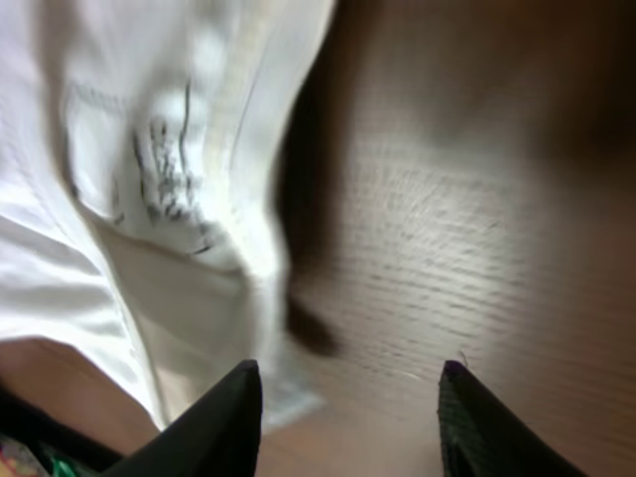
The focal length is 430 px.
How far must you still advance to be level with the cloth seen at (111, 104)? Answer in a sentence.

The gripper's remaining advance to be level with the cloth seen at (111, 104) is 8.0 centimetres.

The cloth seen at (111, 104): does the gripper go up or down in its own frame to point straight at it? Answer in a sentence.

In the tool frame, pointing straight at the cloth seen at (111, 104) requires the gripper to move up.

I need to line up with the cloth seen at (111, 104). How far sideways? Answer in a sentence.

For the fingers to line up with the cloth seen at (111, 104), the hand should shift 8.2 centimetres left.

